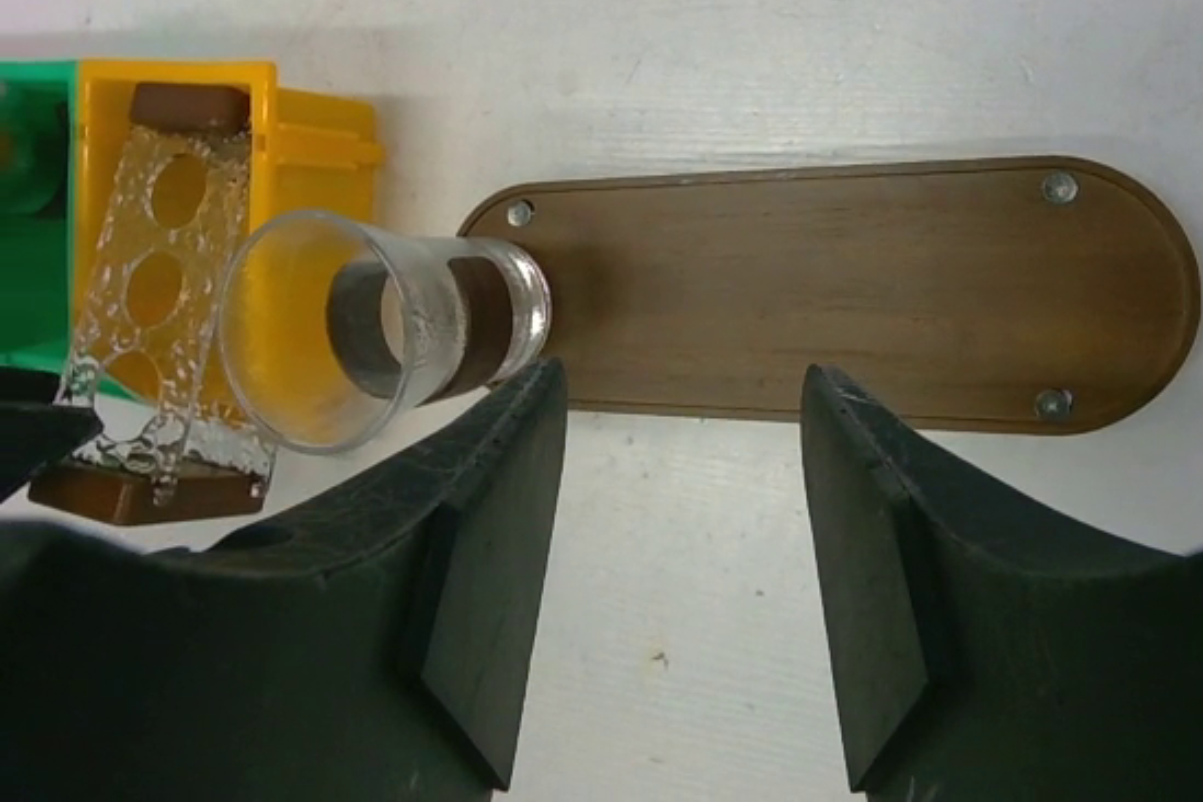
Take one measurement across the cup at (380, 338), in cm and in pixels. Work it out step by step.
True size ≈ 6.9 cm
Endpoints: (363, 443), (398, 235)
Size in pixels = √((398 − 363)² + (443 − 235)²) = 211 px
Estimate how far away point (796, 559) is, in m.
0.372
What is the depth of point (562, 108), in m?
0.404
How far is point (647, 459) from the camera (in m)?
0.395
